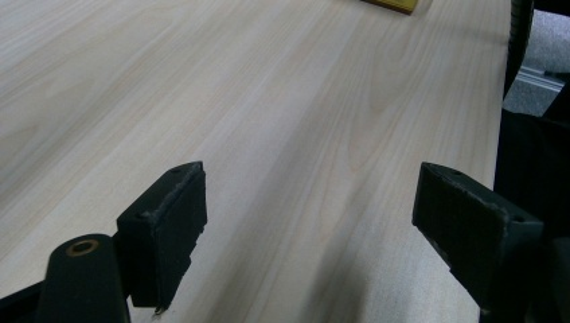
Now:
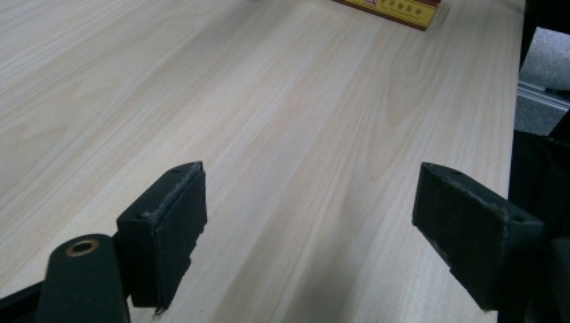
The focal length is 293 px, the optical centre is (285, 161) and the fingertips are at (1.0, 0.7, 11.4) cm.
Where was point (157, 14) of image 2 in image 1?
[134, 6]
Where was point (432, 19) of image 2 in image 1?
[417, 3]
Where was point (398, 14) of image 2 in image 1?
out of view
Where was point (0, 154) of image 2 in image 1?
out of view
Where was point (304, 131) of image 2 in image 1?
[283, 123]
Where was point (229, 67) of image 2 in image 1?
[206, 60]
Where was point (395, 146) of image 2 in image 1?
[378, 135]
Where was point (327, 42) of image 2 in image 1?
[309, 29]
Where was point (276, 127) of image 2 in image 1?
[254, 119]
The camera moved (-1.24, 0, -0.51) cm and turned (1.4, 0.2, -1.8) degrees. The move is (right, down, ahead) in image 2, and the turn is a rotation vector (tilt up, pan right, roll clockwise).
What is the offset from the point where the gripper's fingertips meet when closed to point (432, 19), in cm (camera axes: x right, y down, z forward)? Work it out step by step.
Same point in image 1: (417, 3)
Lens distortion: small
Corrected for the turn = (417, 3) rotated by (-1.4, -0.2, 1.8) degrees = (419, 16)
Disparity in x = 419 - 432 = -13 px
Pixels from centre = 419 - 285 = 134 px
Depth = (focal length × move right - pixels from centre × move ahead) / disparity = (293 × (-1.24) - 134 × (-0.51)) / (-13) = (-363.32 - (-68.34)) / (-13) = -294.98 / (-13) = 22.7 cm
Right of the camera = (x - centre x) × depth / focal length = (432 - 285) × 22.7 / 293 = 11.4 cm
Down from the camera = (y - centre y) × depth / focal length = (19 - 161) × 22.7 / 293 = -11.0 cm
Offset = (right, down, depth) - fingertips = (11.4, -11.0, 22.7) - (1.0, 0.7, 11.4) = (10.4, -11.7, 11.3) cm
Is that point where the fingertips would close? no
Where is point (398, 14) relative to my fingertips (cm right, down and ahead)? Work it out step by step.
Same point in image 1: out of view, so can't triangulate
Estimated depth ≈ 23.3 cm
Right of the camera ≈ 9.1 cm
Down from the camera ≈ -11.9 cm
Offset = (right, down, depth) - fingertips = (9.1, -11.9, 23.3) - (1.0, 0.7, 11.4) = (8.1, -12.6, 11.9) cm
Is that point where the fingertips would close? no
